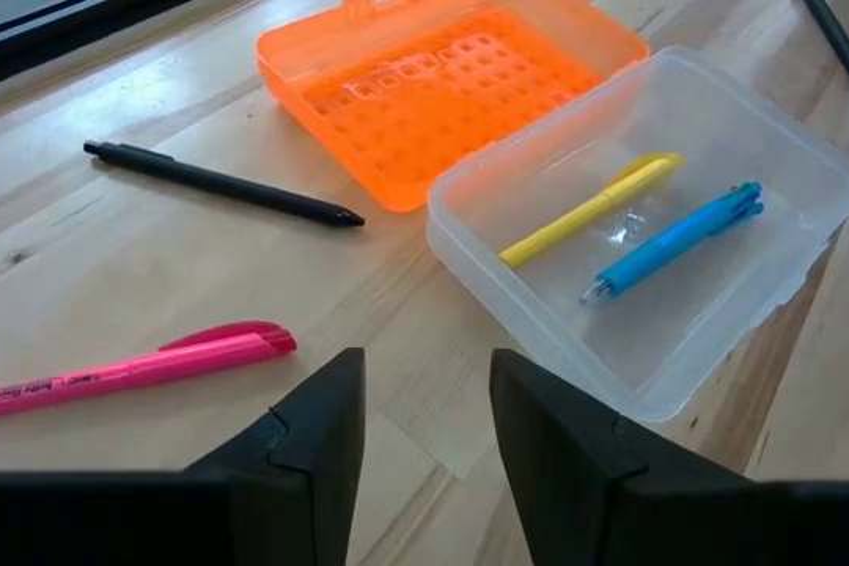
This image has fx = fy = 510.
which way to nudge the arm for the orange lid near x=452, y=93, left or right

Right, judging by the image.

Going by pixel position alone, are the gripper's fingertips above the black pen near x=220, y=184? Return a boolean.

False.

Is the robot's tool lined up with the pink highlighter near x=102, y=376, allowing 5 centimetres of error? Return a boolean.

false

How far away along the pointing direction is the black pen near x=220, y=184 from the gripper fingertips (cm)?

Roughly 15 centimetres.

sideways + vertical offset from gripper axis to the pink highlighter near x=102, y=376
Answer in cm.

It's 12 centimetres to the left and 4 centimetres down in the gripper's frame.

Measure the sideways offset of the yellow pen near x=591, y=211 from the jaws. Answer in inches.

Close to 4 inches to the right.

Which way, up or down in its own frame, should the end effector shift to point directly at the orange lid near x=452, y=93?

In the gripper's own frame, the vertical direction toward the orange lid near x=452, y=93 is up.

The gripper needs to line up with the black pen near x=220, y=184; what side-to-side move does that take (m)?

0.09 metres to the left, more or less.

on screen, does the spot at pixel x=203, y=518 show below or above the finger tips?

In the picture, the spot at pixel x=203, y=518 is below the finger tips.

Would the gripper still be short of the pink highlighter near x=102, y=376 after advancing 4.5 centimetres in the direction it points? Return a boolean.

true

